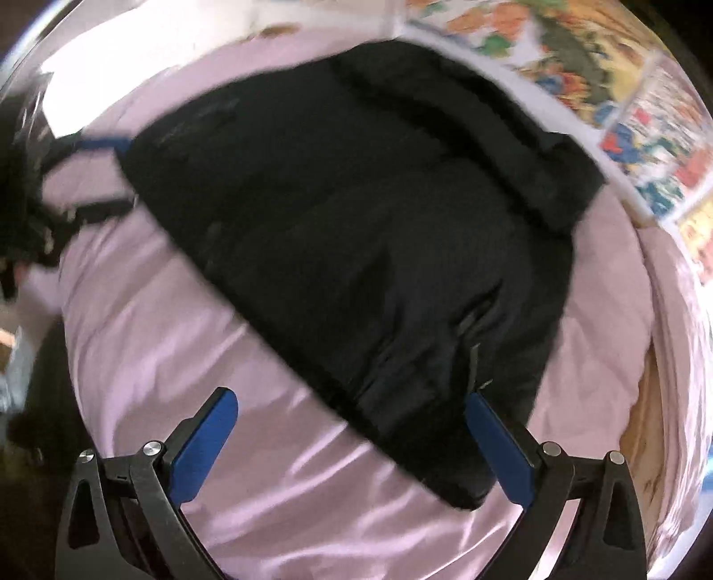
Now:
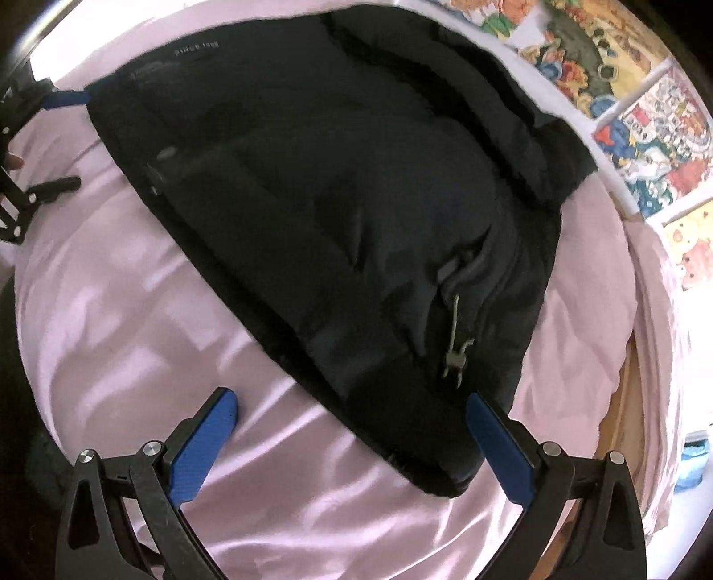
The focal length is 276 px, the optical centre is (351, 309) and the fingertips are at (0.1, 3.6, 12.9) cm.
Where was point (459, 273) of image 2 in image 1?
[478, 322]
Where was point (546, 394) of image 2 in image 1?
[563, 415]
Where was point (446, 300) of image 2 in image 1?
[466, 349]
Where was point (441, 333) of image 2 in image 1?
[462, 379]
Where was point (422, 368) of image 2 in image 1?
[447, 407]
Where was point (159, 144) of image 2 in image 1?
[203, 219]
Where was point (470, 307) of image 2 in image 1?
[488, 351]
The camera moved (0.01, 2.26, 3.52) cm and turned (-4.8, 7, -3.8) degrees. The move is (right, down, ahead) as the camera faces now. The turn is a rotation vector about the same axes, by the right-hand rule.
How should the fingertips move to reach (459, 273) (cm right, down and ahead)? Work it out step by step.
Same point in image 1: (478, 322)
Lens distortion: too large to triangulate
Estimated depth: about 16.6 cm
Right of the camera: about 6.9 cm
Down from the camera: about -2.3 cm
From the fingertips = (right, down, depth) - fingertips = (6.9, -2.3, 16.6) - (0.1, 3.6, 12.9) = (6.8, -5.9, 3.7) cm
Between the fingers? no
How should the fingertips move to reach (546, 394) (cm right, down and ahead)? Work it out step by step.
Same point in image 1: (563, 415)
Lens distortion: too large to triangulate
Estimated depth: about 20.2 cm
Right of the camera: about 18.2 cm
Down from the camera: about 7.9 cm
From the fingertips = (right, down, depth) - fingertips = (18.2, 7.9, 20.2) - (0.1, 3.6, 12.9) = (18.1, 4.3, 7.3) cm
Between the fingers? no
